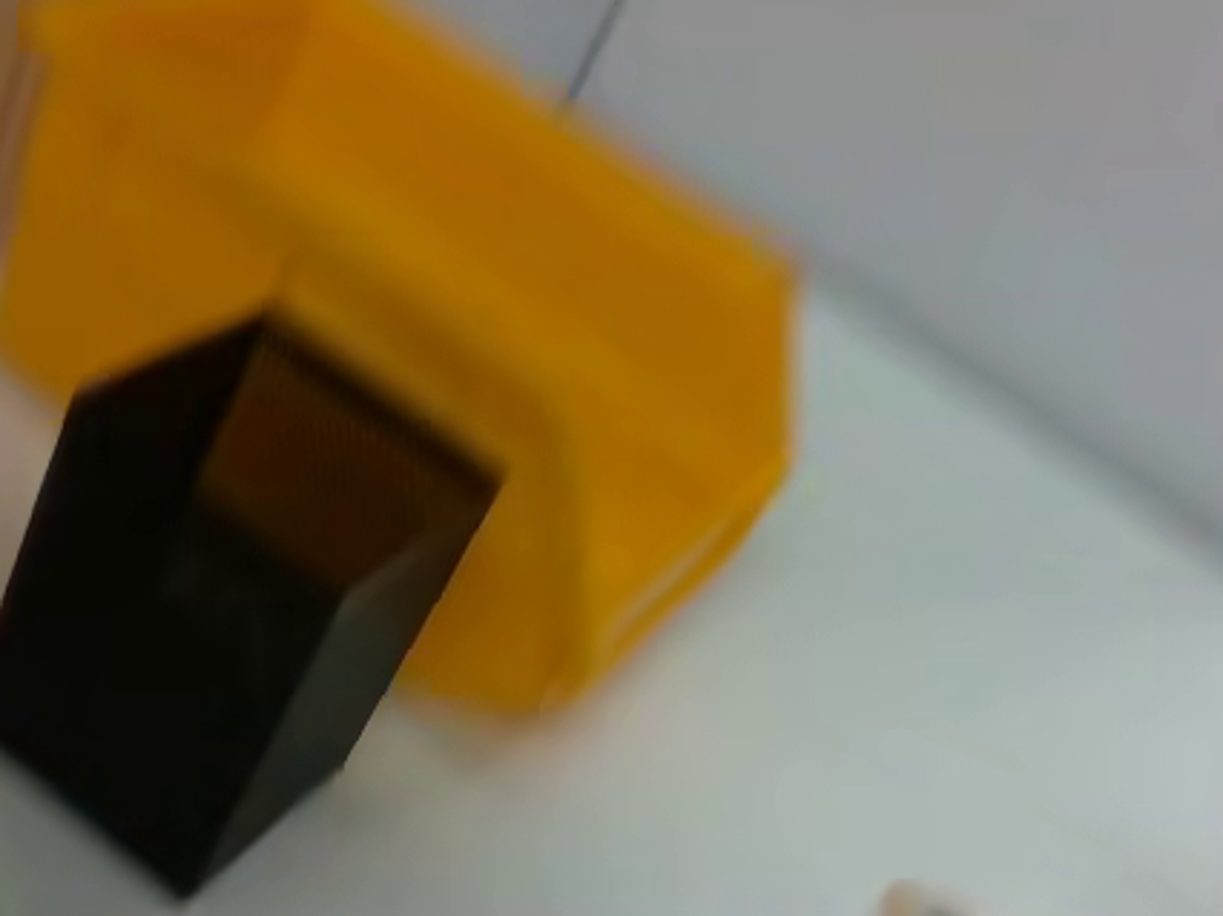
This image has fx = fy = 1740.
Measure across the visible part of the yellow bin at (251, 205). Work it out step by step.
Physical span ~ 24.3 cm
Opposite edges: (41, 103), (723, 555)
Span in the image = sqrt((723 - 41)**2 + (555 - 103)**2) = 818 px
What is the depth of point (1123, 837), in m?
0.630
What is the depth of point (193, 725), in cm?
39.4
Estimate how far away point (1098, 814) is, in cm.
63.4
